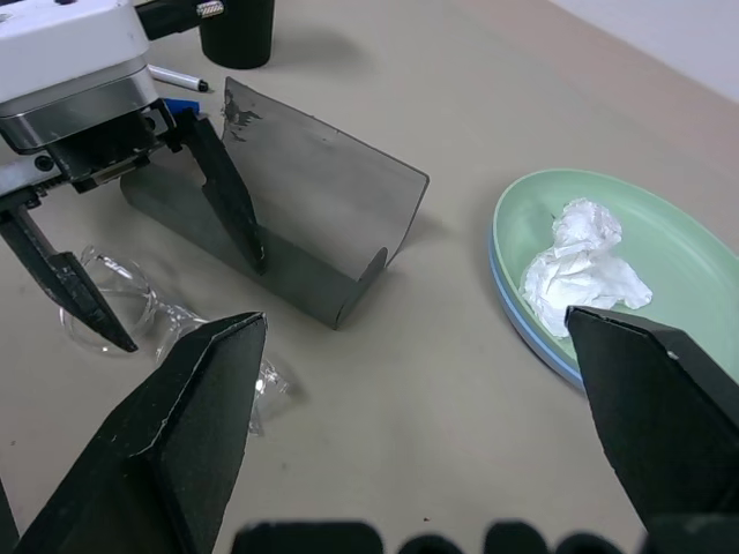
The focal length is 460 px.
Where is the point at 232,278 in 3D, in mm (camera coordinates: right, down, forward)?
(-72, 1, 249)

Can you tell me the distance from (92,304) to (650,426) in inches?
7.41

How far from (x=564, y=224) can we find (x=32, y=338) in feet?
0.976

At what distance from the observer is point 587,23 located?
57.2 centimetres

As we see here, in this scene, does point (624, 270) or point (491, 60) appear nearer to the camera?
point (624, 270)

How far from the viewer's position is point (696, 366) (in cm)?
6.8

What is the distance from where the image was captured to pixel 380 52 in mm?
421

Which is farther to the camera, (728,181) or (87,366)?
(728,181)

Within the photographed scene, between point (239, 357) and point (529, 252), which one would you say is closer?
point (239, 357)

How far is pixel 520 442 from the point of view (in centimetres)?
22.2

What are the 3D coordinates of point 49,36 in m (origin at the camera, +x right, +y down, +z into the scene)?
(-0.083, -0.063, 0.118)

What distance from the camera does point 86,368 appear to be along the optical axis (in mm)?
205

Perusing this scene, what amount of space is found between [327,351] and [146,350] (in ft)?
0.285

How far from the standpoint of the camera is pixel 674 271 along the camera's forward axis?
0.310 m

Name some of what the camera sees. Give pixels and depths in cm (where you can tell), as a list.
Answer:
- grey case [306, 219]
- light blue plate [521, 319]: 24.7 cm

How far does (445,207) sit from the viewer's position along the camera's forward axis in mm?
304

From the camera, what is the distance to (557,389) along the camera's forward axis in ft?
0.799

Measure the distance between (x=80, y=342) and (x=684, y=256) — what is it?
1.229 ft
